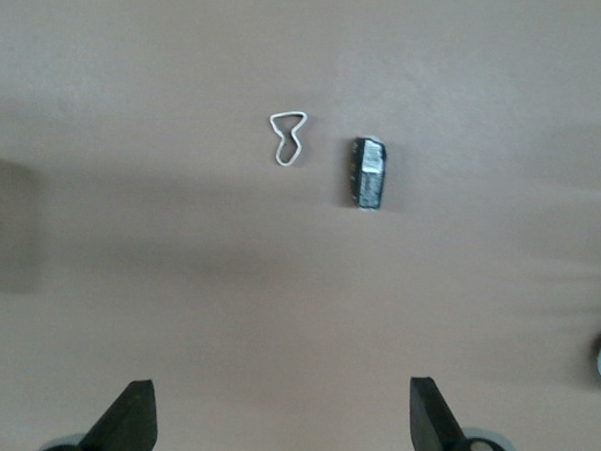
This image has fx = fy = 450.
**Depth reading at the point at <219, 386>?
A: 55.5 cm
B: 30.5 cm
C: 16.8 cm**
A

**Need depth of the point at <561, 381> from the camera.
A: 153.2 cm
B: 259.5 cm
C: 90.5 cm
D: 53.4 cm**
D

**Estimate depth: the point at <328, 123>.
A: 105.5 cm
B: 49.5 cm**
B

**What's the straight distance from the point at <62, 84> over to the point at <53, 307>?
A: 104.2 cm
B: 26.1 cm
C: 41.5 cm
D: 65.7 cm**
B

**Depth estimate for the point at <62, 84>, please.
A: 11.3 cm
B: 5.3 cm
C: 50.0 cm
D: 23.7 cm**
C

**Quick one: depth of the point at <559, 233>?
A: 26.4 cm
B: 50.3 cm
C: 182.9 cm
D: 95.9 cm**
B

**how far away is the point at <53, 307> from the camera in this shot
A: 445.6 cm
B: 221.4 cm
C: 110.0 cm
D: 54.6 cm**
D

**Find the depth of the point at <484, 90>.
A: 48.0 cm
B: 24.9 cm**
A

